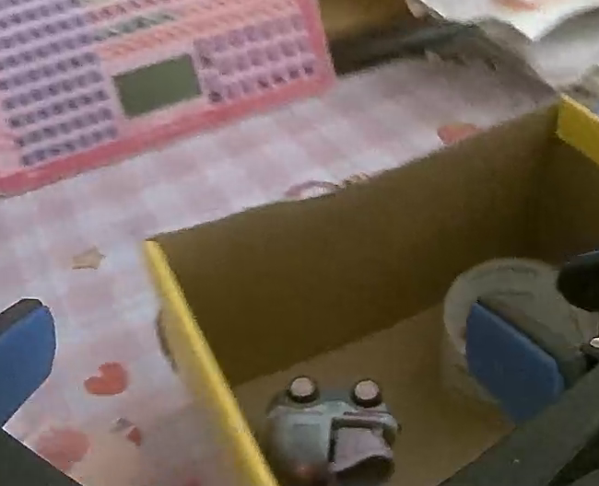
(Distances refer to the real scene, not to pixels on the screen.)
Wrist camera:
how far between the point at (582, 182) and the point at (400, 118) 0.24 m
What is the direct line distance between the point at (11, 239) and the point at (255, 62)? 0.26 m
Assess if the point at (400, 118) is at a larger distance from the camera than the point at (314, 451). Answer yes or no. Yes
Estimate depth: the point at (11, 239). 0.49 m
